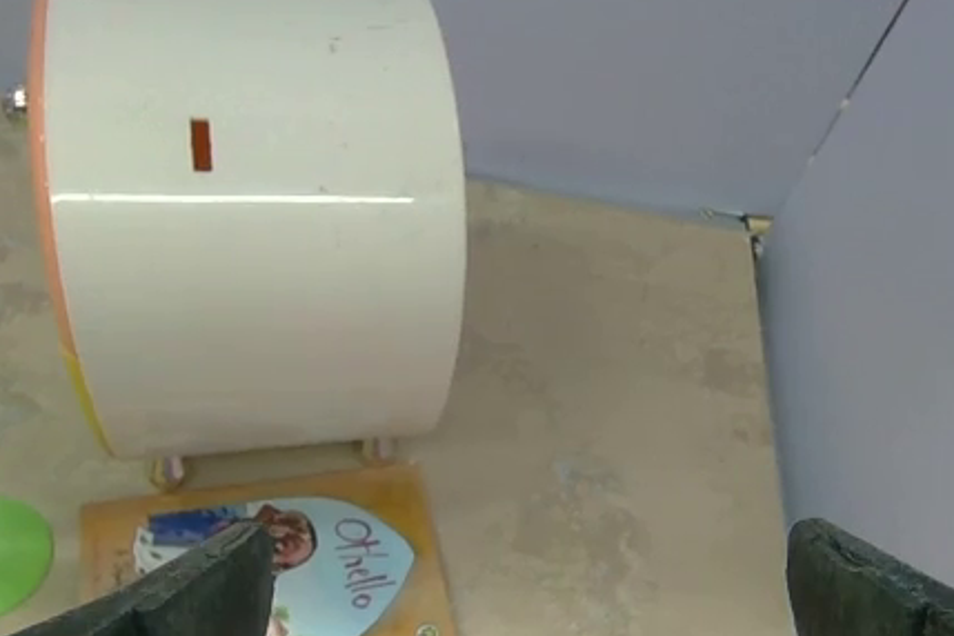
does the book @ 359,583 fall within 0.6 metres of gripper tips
yes
